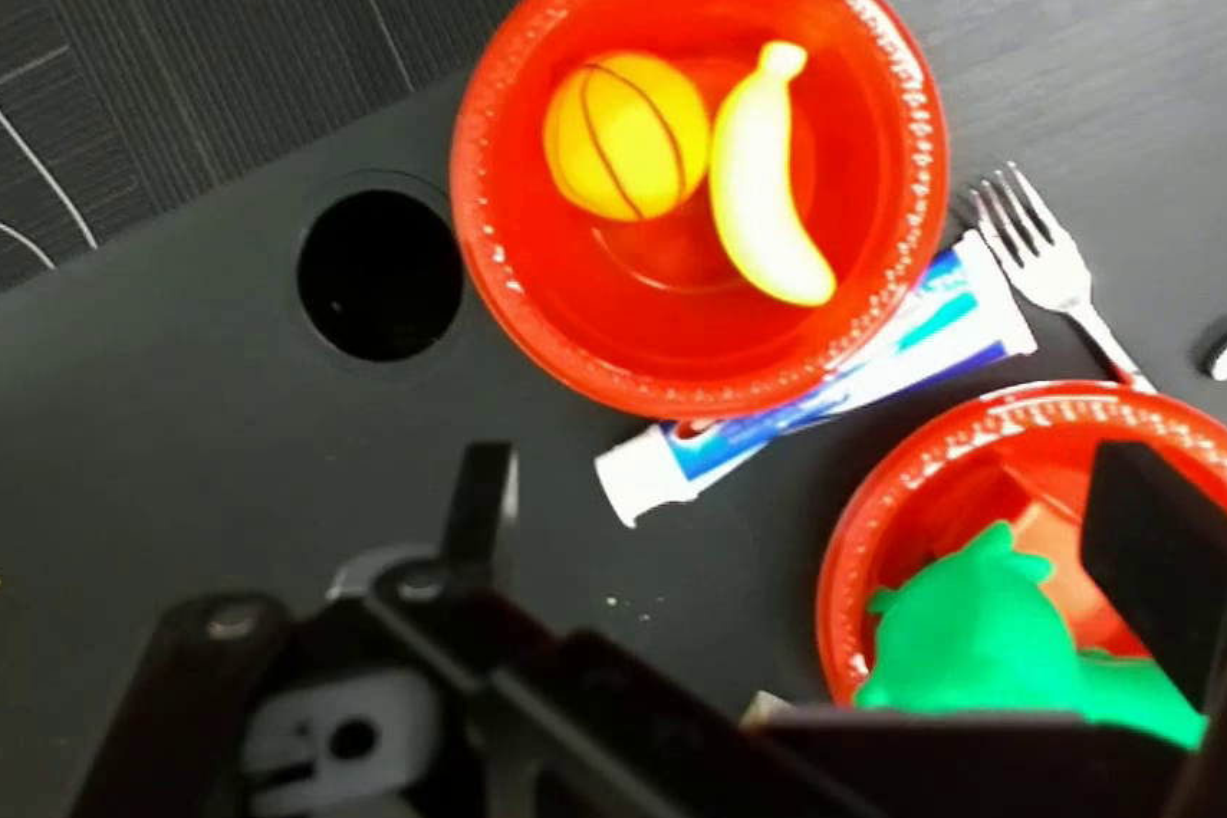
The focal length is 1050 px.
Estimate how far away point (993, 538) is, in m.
0.355
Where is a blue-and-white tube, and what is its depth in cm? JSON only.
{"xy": [927, 341], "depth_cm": 40.4}
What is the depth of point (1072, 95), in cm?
40.4
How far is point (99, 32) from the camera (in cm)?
116.7
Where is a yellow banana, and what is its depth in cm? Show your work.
Position in the image: (766, 183)
Edges: (751, 72), (780, 301)
Span in the image = sqrt((780 - 751)^2 + (301 - 72)^2) = 231 px
Actual span ≈ 8.3 cm
Depth = focal length * actual span / span in the image = 1050 * 8.3 / 231 = 37.7 cm
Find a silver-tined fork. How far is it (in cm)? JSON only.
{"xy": [1043, 265], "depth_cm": 40.7}
